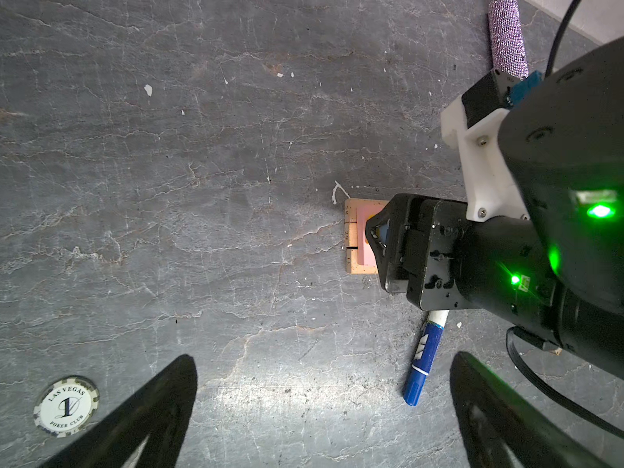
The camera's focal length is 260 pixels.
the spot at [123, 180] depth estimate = 9.6 inches
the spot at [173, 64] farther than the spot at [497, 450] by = 7.4 inches
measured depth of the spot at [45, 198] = 9.0 inches
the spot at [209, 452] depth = 9.8 inches
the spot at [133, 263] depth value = 9.5 inches
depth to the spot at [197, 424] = 9.8 inches
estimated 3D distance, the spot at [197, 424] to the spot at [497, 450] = 10.0 inches
